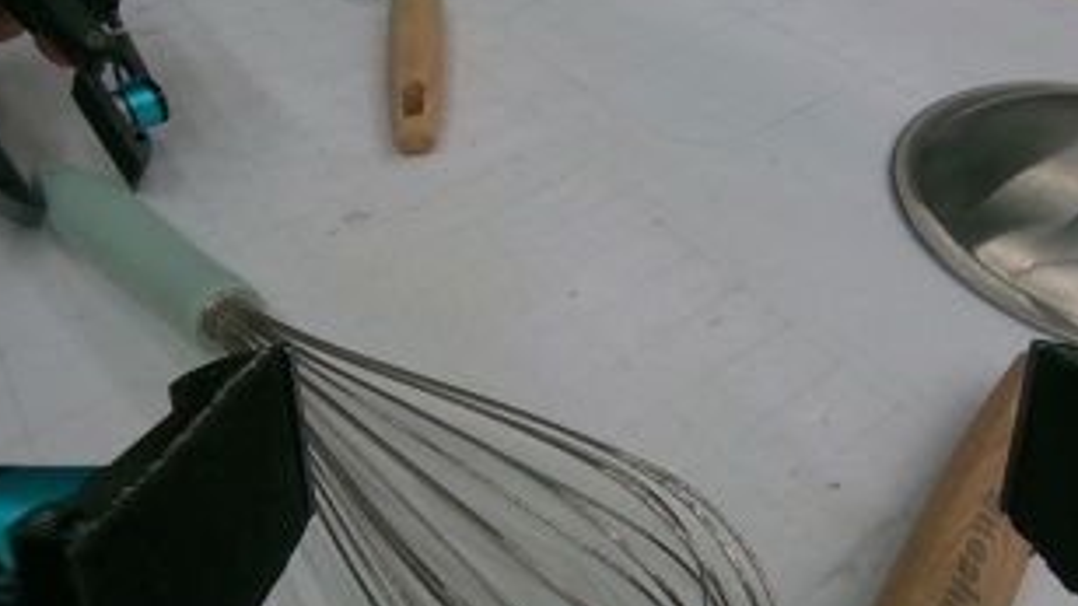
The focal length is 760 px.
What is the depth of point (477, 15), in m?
0.36
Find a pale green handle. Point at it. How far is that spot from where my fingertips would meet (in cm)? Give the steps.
Where the fingertips would meet: pixel (634, 386), depth ≈ 11.2 cm
Pale green handle: pixel (106, 225), depth ≈ 23.5 cm
Forward = object depth - fingertip depth = 23.5 - 11.2 = 12.3 cm
Right of the fingertips ≈ -15.4 cm
Down from the fingertips ≈ -4.3 cm
Straight-line distance = √(forward² + right² + down²) = √(12.3² + (-15.4)² + (-4.3)²) = 20.2 cm
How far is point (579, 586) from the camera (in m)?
0.17
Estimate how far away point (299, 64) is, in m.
0.33
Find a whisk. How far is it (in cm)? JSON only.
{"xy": [561, 579], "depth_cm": 17.3}
